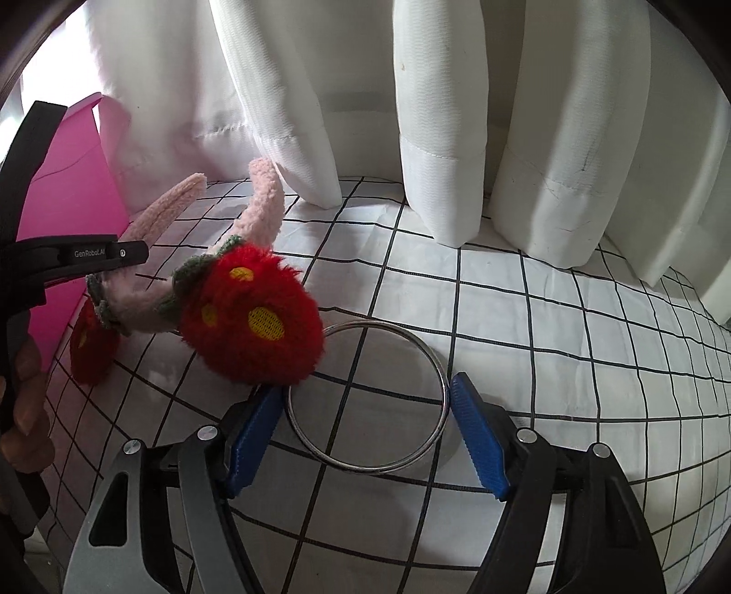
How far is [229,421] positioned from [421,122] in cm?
16.6

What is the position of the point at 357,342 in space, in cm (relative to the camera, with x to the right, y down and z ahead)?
(-0.5, 1.6, 14.7)

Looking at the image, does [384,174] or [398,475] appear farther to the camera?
[384,174]

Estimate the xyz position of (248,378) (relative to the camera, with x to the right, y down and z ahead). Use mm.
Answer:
(-44, 25, 97)

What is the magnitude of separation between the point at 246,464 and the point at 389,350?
9.2 cm

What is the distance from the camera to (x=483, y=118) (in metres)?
0.117

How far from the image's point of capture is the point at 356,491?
0.103 m

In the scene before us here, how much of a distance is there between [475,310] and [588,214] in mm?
101

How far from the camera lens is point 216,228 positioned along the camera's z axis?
21.9 cm

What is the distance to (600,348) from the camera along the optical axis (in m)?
0.133

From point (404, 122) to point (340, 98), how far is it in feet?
0.332

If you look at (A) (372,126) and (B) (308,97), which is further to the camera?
(A) (372,126)

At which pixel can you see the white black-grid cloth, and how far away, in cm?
(548, 343), 13.9 cm

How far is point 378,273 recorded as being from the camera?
0.174 m

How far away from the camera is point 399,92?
12.9 centimetres

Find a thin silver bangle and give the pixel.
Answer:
[366, 324]

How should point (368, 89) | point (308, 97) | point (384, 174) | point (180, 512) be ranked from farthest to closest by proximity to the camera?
point (384, 174), point (368, 89), point (308, 97), point (180, 512)

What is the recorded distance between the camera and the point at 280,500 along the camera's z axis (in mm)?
100

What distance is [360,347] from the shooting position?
0.475ft
